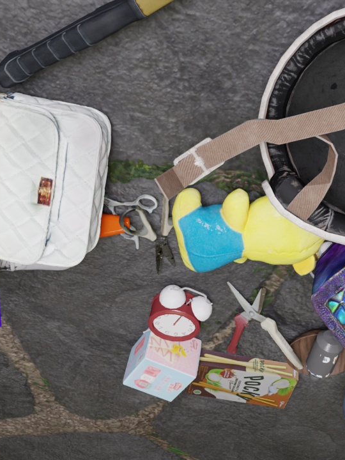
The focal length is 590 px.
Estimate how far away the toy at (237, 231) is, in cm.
77.7
